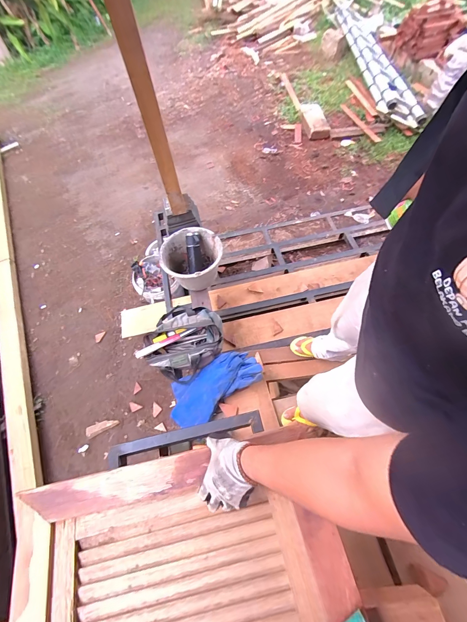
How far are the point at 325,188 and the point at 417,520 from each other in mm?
2729

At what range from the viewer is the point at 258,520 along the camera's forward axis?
556 mm

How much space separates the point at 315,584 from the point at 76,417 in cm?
168.3

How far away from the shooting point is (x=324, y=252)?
217.3 cm

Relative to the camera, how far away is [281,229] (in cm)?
227.9

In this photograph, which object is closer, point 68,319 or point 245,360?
point 245,360

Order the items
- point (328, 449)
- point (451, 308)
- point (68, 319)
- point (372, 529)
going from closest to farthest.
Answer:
1. point (451, 308)
2. point (372, 529)
3. point (328, 449)
4. point (68, 319)

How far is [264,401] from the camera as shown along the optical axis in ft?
3.636

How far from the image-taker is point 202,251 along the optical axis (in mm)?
1315

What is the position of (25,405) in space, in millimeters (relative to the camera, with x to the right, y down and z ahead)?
(-1306, 577, 1693)

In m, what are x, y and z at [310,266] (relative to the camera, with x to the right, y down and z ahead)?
(0.510, -0.310, 1.868)

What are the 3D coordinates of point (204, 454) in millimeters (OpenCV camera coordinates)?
(-60, 282, 565)

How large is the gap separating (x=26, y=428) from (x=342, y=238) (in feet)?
8.252

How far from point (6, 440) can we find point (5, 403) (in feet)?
0.789

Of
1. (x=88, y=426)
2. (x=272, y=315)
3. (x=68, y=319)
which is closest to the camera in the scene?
(x=272, y=315)

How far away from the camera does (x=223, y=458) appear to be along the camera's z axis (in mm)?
495

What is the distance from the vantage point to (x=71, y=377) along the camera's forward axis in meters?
1.824

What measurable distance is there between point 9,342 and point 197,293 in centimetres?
157.1

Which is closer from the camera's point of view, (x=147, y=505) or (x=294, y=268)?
(x=147, y=505)

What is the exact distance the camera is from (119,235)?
2.279 meters

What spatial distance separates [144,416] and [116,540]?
1.229 metres

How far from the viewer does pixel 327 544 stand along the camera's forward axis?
524 millimetres

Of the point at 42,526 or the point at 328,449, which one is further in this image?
the point at 42,526
